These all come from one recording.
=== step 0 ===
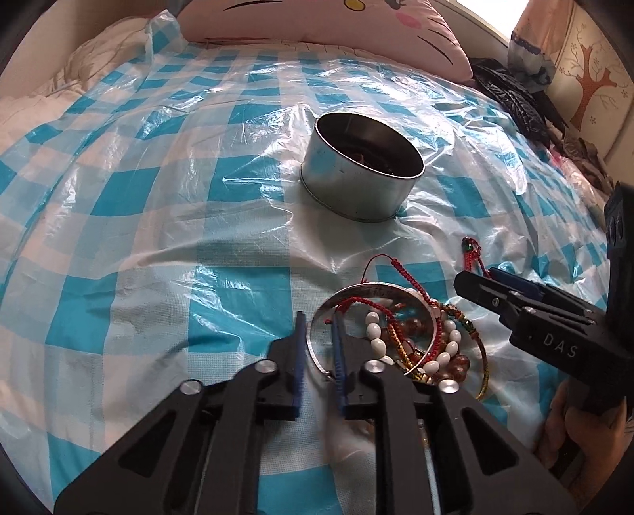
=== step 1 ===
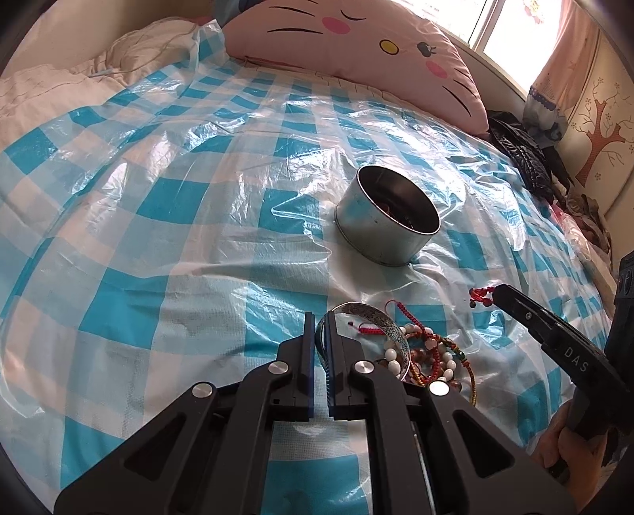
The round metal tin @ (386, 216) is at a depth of 18.9cm.
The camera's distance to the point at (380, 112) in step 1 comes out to 57.5cm.
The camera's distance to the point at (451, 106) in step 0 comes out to 47.2cm.
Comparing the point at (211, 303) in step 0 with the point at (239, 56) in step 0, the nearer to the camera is the point at (211, 303) in step 0.
